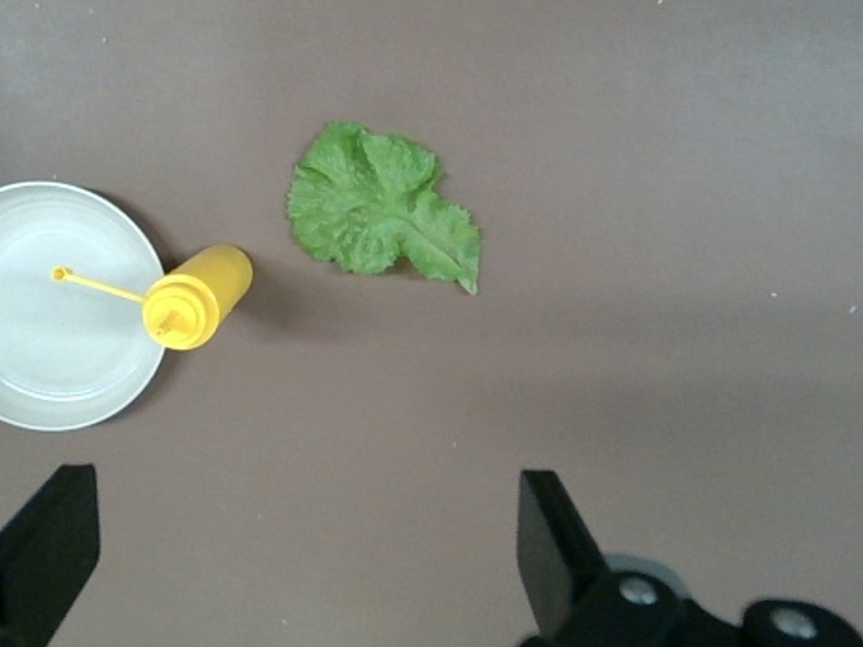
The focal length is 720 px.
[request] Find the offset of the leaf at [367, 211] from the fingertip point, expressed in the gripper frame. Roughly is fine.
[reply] Right by 19mm, up by 24mm, forward by 398mm.
